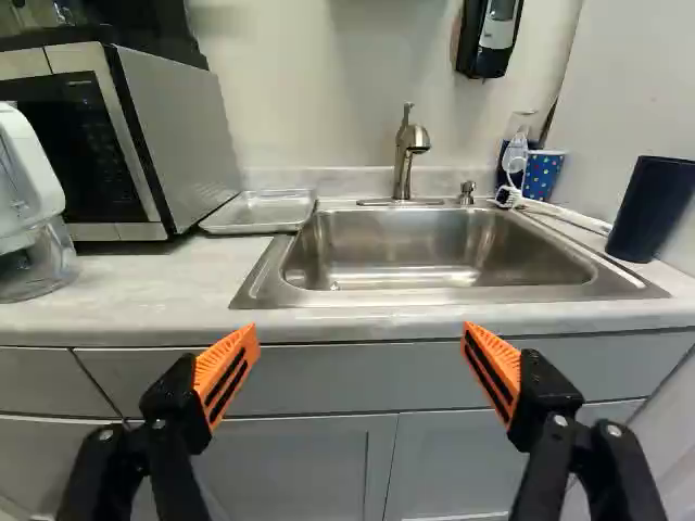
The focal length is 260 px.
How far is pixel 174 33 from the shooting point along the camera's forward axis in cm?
49.2

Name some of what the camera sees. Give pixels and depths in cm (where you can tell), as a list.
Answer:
- clear shallow tray (261, 214)
- steel sink (395, 249): 77.6 cm
- blue dotted cup (544, 174): 67.5 cm
- dark blue cup (649, 210): 40.7 cm

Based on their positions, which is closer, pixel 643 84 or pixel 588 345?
pixel 588 345

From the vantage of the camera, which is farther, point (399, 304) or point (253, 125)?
point (253, 125)

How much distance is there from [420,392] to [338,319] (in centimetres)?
18.6

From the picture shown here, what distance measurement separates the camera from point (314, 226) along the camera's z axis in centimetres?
68.0

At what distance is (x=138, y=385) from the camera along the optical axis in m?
0.369

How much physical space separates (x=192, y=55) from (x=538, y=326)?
2.764ft

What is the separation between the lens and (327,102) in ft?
2.411

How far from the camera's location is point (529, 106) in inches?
29.62

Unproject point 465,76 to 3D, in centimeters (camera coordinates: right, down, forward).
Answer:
(29.9, -54.2, 71.6)

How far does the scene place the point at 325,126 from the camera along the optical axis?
765mm

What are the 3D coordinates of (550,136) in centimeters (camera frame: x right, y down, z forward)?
(54.4, -38.1, 72.5)

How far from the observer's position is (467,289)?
0.382 meters

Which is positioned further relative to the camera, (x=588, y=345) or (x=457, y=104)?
(x=457, y=104)

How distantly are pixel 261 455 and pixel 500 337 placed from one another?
460 mm

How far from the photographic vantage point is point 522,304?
1.160ft

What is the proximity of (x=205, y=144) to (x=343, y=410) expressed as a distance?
63.7 centimetres
